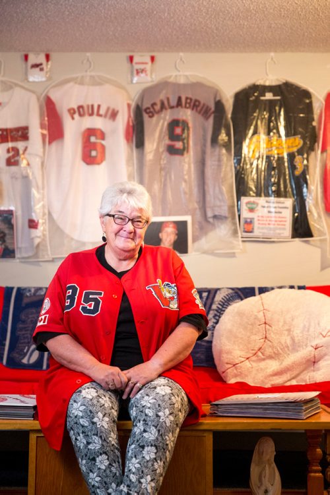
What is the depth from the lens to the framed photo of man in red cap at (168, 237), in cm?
343.0
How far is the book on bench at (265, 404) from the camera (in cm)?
201.4
